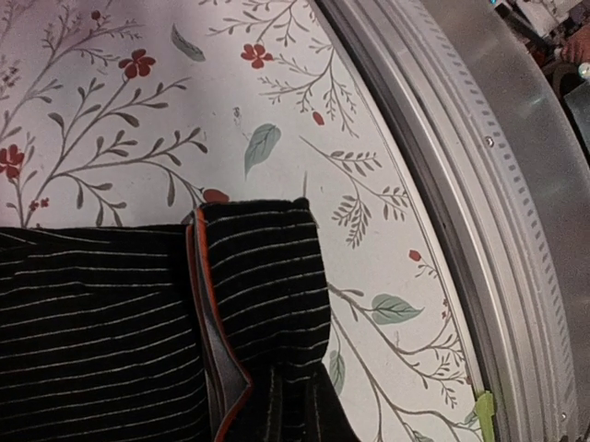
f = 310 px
Check the distance from my fingertips to the cloth seen at (103, 359).
A. 0.032 m B. 0.061 m
Answer: B
